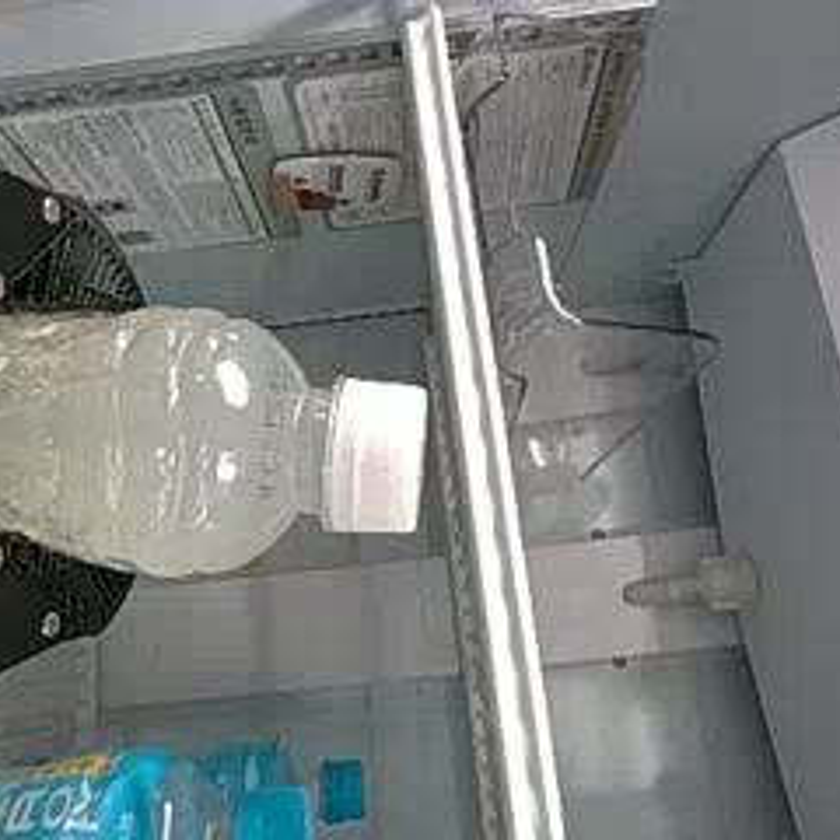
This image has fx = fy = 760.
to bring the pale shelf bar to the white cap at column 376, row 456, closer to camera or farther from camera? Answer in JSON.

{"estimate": "closer"}

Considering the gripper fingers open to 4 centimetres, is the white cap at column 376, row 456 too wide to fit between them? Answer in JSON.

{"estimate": false}

